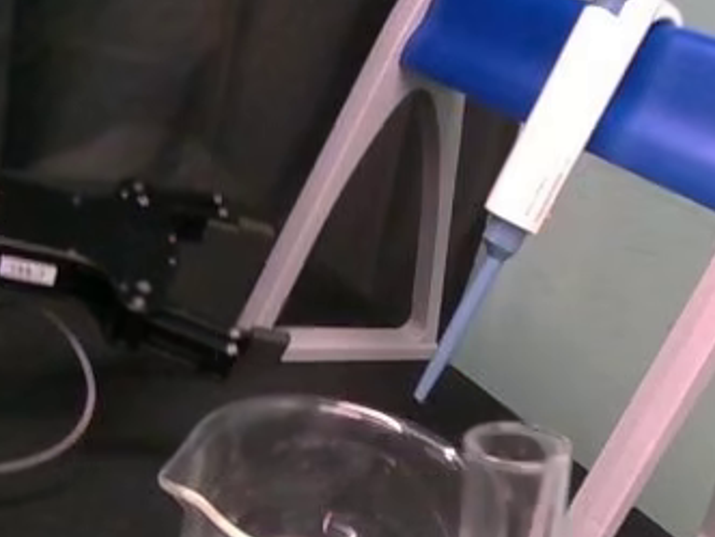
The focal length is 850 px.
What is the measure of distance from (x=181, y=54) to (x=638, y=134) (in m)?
0.55

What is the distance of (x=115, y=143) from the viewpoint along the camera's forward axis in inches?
33.58

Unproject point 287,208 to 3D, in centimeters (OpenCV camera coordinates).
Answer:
(-7.3, -6.3, 95.0)

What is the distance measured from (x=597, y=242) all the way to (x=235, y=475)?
717 millimetres

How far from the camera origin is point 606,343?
90.5 centimetres

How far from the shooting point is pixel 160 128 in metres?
0.86

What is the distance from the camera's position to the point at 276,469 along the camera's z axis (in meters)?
0.28

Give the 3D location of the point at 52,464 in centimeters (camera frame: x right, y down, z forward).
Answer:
(-14.6, 9.5, 41.7)

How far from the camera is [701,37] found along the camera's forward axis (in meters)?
0.38

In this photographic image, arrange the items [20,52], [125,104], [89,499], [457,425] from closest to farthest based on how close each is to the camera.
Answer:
1. [89,499]
2. [457,425]
3. [20,52]
4. [125,104]

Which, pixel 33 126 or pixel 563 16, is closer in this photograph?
pixel 563 16

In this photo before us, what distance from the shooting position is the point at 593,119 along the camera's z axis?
0.39m

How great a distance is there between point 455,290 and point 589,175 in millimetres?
205

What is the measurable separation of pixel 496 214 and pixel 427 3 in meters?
0.19

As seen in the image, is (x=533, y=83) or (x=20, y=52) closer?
(x=533, y=83)

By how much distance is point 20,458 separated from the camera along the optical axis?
1.359ft

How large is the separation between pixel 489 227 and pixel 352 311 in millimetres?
316

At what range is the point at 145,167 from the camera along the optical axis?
878 millimetres

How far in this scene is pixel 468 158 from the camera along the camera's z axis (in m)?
0.96

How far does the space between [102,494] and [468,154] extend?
2.135ft

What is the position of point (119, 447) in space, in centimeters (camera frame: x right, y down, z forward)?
(-12.2, 9.3, 44.4)

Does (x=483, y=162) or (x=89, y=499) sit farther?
(x=483, y=162)

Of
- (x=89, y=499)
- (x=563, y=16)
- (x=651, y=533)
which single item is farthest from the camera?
(x=651, y=533)
